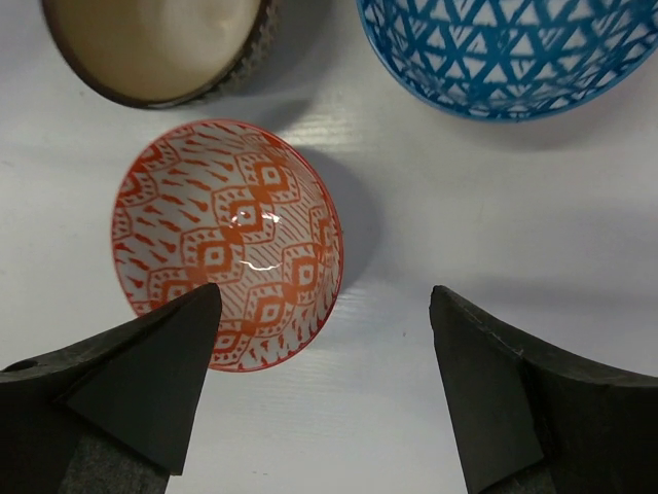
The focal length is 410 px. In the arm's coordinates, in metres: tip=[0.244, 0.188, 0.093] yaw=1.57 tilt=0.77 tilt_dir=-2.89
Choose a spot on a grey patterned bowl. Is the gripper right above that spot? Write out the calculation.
Grey patterned bowl: at (115, 43)
Spot straight below the gripper: (342, 277)
Gap right in the image ≈ -0.123 m
Gap up in the image ≈ 0.114 m
Image right, in the arm's axes = (cos(yaw), sin(yaw)) = (cos(1.57), sin(1.57)) = (0.001, 1.000)
Image up, in the arm's axes = (-sin(yaw), cos(yaw)) = (-1.000, 0.001)
Move = gap right * image right + gap up * image up = -0.123 * (0.001, 1.000) + 0.114 * (-1.000, 0.001) = (-0.114, -0.123) m
Target = tip + move = (0.244, 0.188) + (-0.114, -0.123) = (0.130, 0.065) m
Distance to move = sqrt((-0.114)^2 + (-0.123)^2) = 0.168 m
Lined up (within 0.02 m)? 0.168 >= 0.02, so no
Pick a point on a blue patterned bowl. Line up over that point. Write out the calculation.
Blue patterned bowl: at (515, 61)
Spot straight below the gripper: (342, 277)
Gap right in the image ≈ 0.073 m
Gap up in the image ≈ 0.098 m
Image right, in the arm's axes = (cos(yaw), sin(yaw)) = (cos(1.57), sin(1.57)) = (0.001, 1.000)
Image up, in the arm's axes = (-sin(yaw), cos(yaw)) = (-1.000, 0.001)
Move = gap right * image right + gap up * image up = 0.073 * (0.001, 1.000) + 0.098 * (-1.000, 0.001) = (-0.098, 0.073) m
Target = tip + move = (0.244, 0.188) + (-0.098, 0.073) = (0.146, 0.261) m
Distance to move = sqrt((-0.098)^2 + 0.073^2) = 0.122 m
Lined up before moving (within 0.02 m)? 0.122 >= 0.02, so no
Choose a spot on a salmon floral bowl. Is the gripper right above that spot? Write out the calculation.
Salmon floral bowl: at (220, 205)
Spot straight below the gripper: (342, 277)
Gap right in the image ≈ -0.080 m
Gap up in the image ≈ 0.031 m
Image right, in the arm's axes = (cos(yaw), sin(yaw)) = (cos(1.57), sin(1.57)) = (0.001, 1.000)
Image up, in the arm's axes = (-sin(yaw), cos(yaw)) = (-1.000, 0.001)
Move = gap right * image right + gap up * image up = -0.080 * (0.001, 1.000) + 0.031 * (-1.000, 0.001) = (-0.031, -0.080) m
Target = tip + move = (0.244, 0.188) + (-0.031, -0.080) = (0.213, 0.108) m
Distance to move = sqrt((-0.031)^2 + (-0.080)^2) = 0.086 m
Lined up (within 0.02 m)? 0.086 >= 0.02, so no
